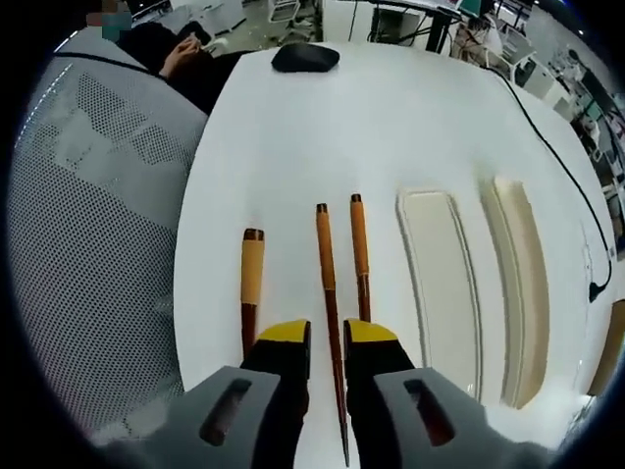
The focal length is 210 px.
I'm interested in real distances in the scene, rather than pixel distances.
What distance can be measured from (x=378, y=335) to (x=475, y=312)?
10.8cm

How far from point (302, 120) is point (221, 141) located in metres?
0.092

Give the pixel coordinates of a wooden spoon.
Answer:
(251,284)

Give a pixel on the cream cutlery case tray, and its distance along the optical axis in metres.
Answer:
(440,284), 0.134 metres

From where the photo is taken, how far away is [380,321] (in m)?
0.132

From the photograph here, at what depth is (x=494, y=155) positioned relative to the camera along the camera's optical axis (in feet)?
0.543

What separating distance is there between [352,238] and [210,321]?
0.130 m

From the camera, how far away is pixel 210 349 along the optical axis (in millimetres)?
133

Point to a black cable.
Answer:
(544, 137)

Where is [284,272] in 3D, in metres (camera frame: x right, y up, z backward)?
(-0.021, -0.028, -0.149)

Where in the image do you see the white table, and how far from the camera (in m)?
(292, 136), 0.188 m

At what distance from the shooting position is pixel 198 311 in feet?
0.470

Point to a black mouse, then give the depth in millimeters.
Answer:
(304,58), 214 millimeters

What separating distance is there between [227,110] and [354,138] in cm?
17.0

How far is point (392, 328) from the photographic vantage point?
130mm

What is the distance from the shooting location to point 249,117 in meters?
0.205

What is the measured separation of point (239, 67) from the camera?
259 mm

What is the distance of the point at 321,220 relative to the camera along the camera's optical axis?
0.514ft

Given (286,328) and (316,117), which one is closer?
(286,328)

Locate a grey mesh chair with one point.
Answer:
(86, 244)

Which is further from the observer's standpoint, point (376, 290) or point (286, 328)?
point (376, 290)

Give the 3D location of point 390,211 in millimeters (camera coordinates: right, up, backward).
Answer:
(61, 18, -156)

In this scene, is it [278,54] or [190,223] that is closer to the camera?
[190,223]
